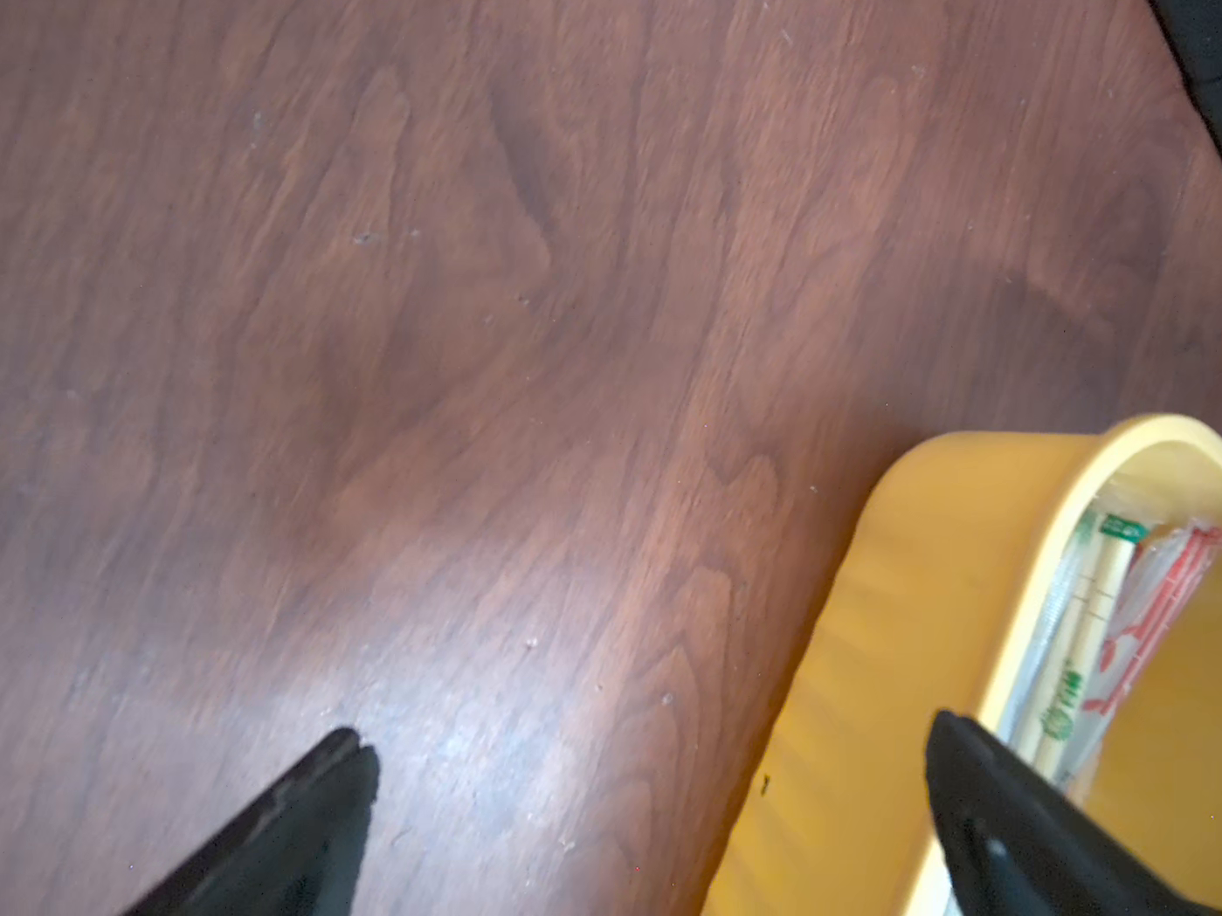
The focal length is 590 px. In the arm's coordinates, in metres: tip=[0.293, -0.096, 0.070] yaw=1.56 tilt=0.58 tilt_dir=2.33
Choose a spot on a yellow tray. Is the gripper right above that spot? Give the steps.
Yellow tray: at (970, 513)
Going straight down, the gripper lands at: (567, 599)
Gap right in the picture ≈ 0.092 m
Gap up in the picture ≈ 0.019 m
Picture right, in the arm's axes = (cos(yaw), sin(yaw)) = (cos(1.56), sin(1.56)) = (0.011, 1.000)
Picture up, in the arm's axes = (-sin(yaw), cos(yaw)) = (-1.000, 0.011)
Move = gap right · picture right + gap up · picture up = 0.092 · (0.011, 1.000) + 0.019 · (-1.000, 0.011) = (-0.018, 0.092) m
Goal = tip + move = (0.293, -0.096) + (-0.018, 0.092) = (0.275, -0.004) m
Distance to move = √((-0.018)² + 0.092²) = 0.094 m
Lined up (within 0.02 m)? 0.094 ≥ 0.02, so no
